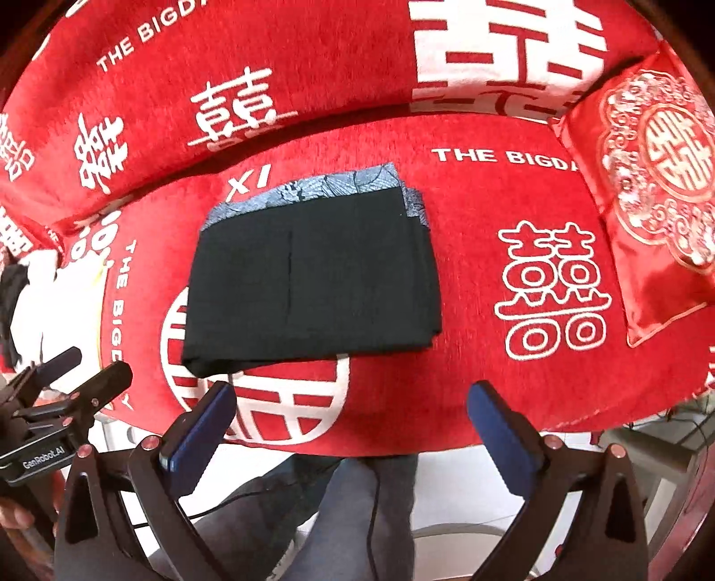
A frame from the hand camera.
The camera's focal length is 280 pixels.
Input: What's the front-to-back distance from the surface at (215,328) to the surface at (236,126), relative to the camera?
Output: 7.8 cm
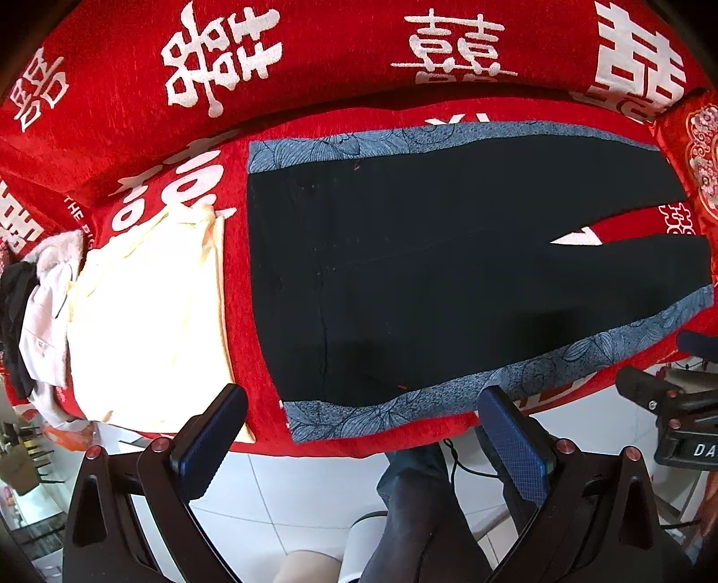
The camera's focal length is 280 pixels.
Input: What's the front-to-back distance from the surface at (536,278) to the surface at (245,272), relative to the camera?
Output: 5.8 cm
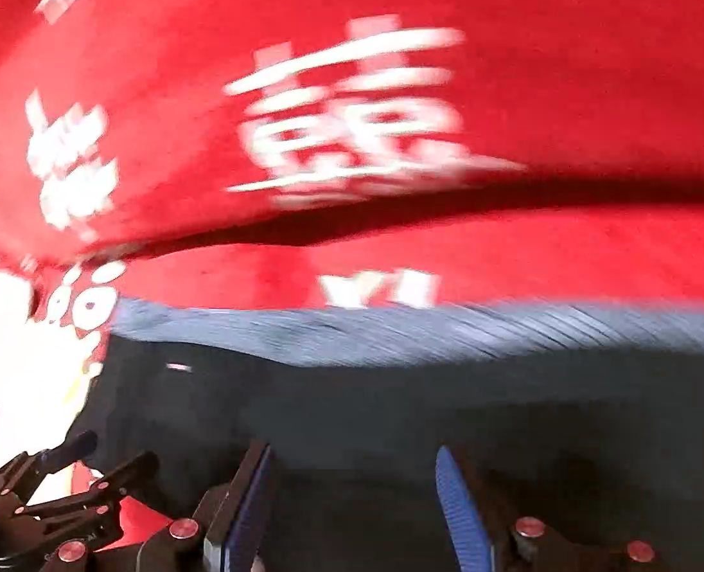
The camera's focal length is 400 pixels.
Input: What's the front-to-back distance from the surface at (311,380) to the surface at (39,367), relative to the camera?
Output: 24.3 cm
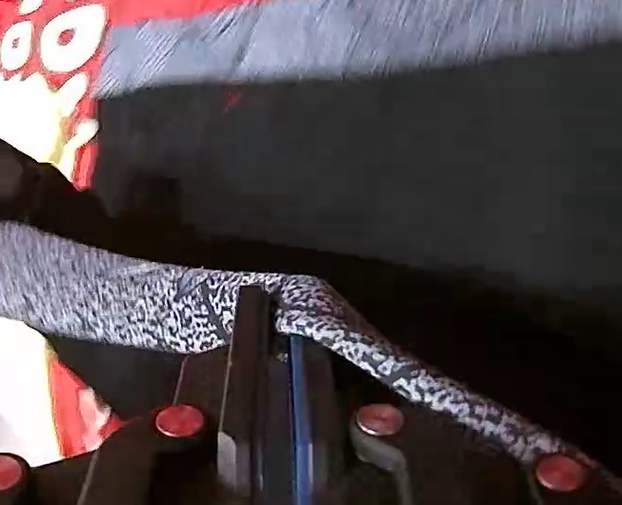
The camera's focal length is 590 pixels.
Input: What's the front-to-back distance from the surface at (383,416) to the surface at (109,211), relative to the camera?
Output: 28.0 cm
